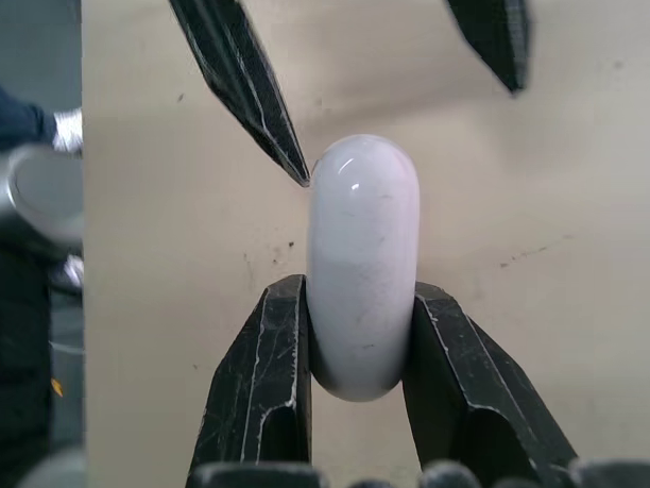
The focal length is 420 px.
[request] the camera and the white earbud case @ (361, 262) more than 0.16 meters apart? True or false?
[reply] False.
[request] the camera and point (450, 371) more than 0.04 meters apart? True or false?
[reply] True.
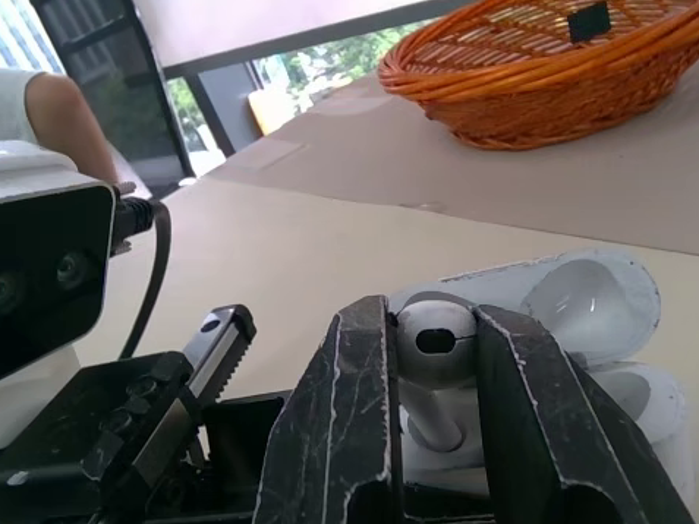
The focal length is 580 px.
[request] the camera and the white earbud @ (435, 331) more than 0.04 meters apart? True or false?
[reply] True.
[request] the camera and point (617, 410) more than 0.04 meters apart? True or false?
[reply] True.
